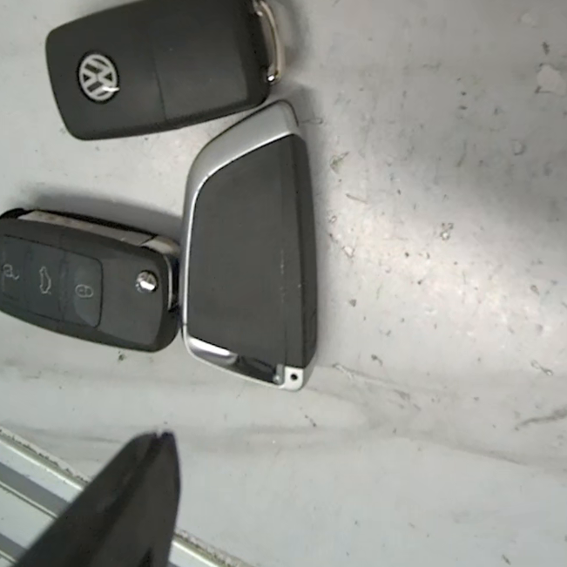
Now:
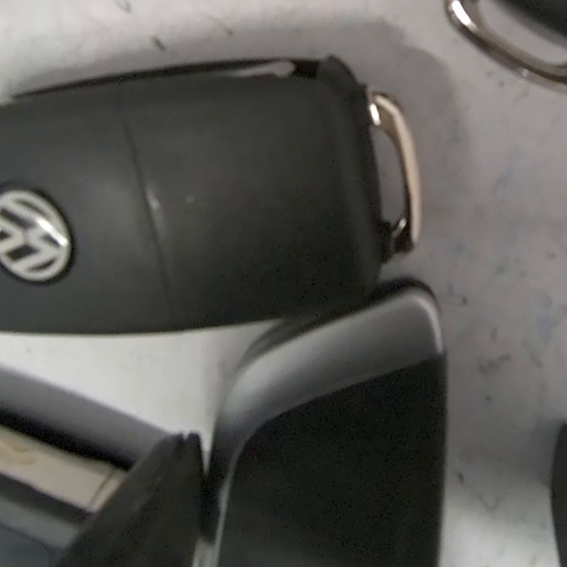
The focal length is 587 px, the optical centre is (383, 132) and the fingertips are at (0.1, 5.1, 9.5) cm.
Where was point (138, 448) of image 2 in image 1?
[156, 227]
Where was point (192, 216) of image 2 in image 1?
[172, 58]
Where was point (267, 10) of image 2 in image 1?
out of view
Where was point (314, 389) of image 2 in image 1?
[236, 154]
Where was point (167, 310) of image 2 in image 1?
[163, 113]
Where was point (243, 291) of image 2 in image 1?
[198, 100]
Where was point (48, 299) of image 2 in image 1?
[107, 110]
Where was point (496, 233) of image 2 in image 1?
[332, 79]
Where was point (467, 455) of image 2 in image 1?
[333, 220]
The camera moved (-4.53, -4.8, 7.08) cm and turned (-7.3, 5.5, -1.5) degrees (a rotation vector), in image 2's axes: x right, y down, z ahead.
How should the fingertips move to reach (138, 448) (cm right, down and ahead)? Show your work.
Match in image 1: (156, 227)
Lens distortion: small
With the camera's turn undone = (156, 227) rotated by (7.3, -5.5, 1.5) degrees = (90, 147)
Disparity in y = 147 - 448 = -301 px
Pixels from centre = 147 - 132 = 15 px
Depth = (focal length × move down - pixels from centre × move ahead) / disparity = (587 × (-4.8) - 15 × 7.08) / (-301) = (-2817.6 - 106.2) / (-301) = -2923.8 / (-301) = 9.7 cm
Right of the camera ≈ -4.1 cm
Down from the camera ≈ 4.9 cm
From the fingertips = (right, down, depth) - fingertips = (-4.1, 4.9, 9.7) - (0.1, 5.1, 9.5) = (-4.2, -0.2, 0.2) cm
Between the fingers? maybe
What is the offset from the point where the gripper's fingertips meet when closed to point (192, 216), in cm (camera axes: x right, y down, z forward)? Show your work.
Match in image 1: (172, 58)
Lens distortion: small
With the camera's turn undone = (172, 58) rotated by (7.3, -5.5, 1.5) degrees = (102, -31)
Disparity in y = -31 - 216 = -247 px
Pixels from centre = -31 - 132 = -163 px
Depth = (focal length × move down - pixels from centre × move ahead) / disparity = (587 × (-4.8) - (-163) × 7.08) / (-247) = (-2817.6 - (-1154.04)) / (-247) = -1663.56 / (-247) = 6.7 cm
Right of the camera = (x - centre x) × depth / focal length = (192 - 383) × 6.7 / 587 = -2.2 cm
Down from the camera = (y - centre y) × depth / focal length = (216 - 132) × 6.7 / 587 = 1.0 cm
From the fingertips = (right, down, depth) - fingertips = (-2.2, 1.0, 6.7) - (0.1, 5.1, 9.5) = (-2.3, -4.1, -2.8) cm
Between the fingers? no
